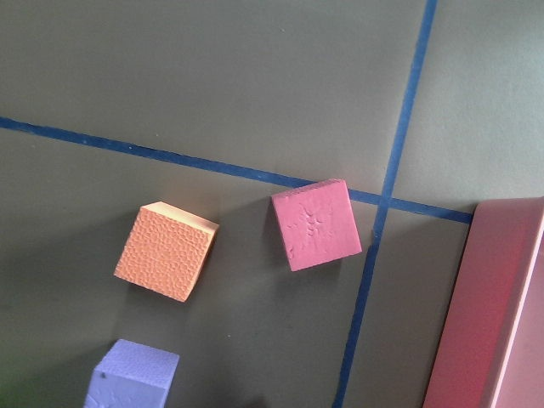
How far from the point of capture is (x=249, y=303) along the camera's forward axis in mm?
378

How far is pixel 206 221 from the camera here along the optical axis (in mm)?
359

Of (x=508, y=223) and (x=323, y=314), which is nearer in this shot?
(x=508, y=223)

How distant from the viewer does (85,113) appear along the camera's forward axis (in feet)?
1.184

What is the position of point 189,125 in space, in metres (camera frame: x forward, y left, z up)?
(0.365, 0.077, 0.072)

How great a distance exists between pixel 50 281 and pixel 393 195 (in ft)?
1.096

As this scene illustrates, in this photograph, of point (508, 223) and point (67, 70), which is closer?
point (508, 223)

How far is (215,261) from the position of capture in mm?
374

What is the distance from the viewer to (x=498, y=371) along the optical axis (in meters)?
0.289

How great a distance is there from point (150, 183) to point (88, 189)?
2.23 inches

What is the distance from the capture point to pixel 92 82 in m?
0.360

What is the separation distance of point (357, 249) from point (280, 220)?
0.219ft

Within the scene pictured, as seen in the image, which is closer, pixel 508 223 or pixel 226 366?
pixel 508 223

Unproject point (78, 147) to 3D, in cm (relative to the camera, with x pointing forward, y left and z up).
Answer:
(36.2, 17.9, 5.1)

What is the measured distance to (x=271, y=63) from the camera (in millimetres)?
364

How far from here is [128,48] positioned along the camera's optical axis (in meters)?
0.359

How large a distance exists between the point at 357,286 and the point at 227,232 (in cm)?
13.6

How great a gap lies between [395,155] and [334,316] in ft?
0.545

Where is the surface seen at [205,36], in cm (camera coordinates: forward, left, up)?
(36.1, 6.2, 15.3)

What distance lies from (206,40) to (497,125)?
0.286m

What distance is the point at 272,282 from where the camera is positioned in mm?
377
